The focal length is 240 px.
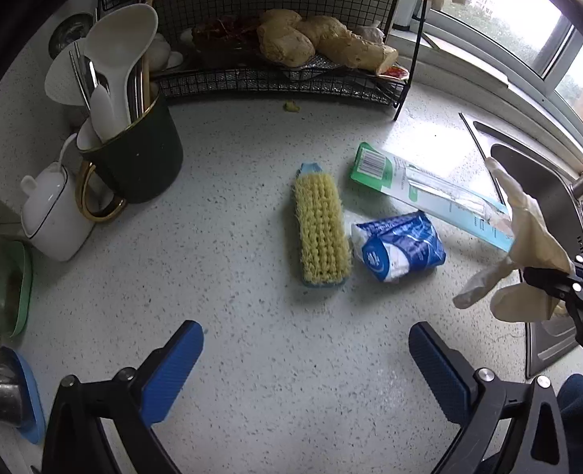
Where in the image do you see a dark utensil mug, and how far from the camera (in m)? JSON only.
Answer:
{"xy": [137, 151], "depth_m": 0.158}

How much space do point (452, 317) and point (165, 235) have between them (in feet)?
0.900

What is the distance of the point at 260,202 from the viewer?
219 millimetres

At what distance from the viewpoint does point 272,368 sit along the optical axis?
164 millimetres

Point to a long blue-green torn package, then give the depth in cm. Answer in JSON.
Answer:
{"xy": [431, 191], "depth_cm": 21.0}

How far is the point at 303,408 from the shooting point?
0.495ft

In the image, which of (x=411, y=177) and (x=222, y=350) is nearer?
(x=222, y=350)

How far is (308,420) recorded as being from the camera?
0.147 m

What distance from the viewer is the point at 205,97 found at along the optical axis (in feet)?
0.908

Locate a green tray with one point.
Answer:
(22,286)

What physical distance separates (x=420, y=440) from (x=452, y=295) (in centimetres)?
14.0

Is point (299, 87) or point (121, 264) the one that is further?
point (299, 87)

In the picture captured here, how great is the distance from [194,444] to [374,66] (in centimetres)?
40.5

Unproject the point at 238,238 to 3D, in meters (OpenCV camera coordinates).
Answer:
(-0.045, 0.001, 0.204)

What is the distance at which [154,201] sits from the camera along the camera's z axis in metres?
0.214

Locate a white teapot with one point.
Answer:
(50, 219)

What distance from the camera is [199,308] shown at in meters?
0.179

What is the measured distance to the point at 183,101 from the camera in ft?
0.899

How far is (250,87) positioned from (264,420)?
33.7cm

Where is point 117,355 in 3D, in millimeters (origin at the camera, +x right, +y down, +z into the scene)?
(-155, 100, 155)

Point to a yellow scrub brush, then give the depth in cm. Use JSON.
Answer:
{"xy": [320, 227], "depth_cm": 18.1}

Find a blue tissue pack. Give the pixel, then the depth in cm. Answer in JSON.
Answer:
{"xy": [399, 250], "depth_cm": 17.6}
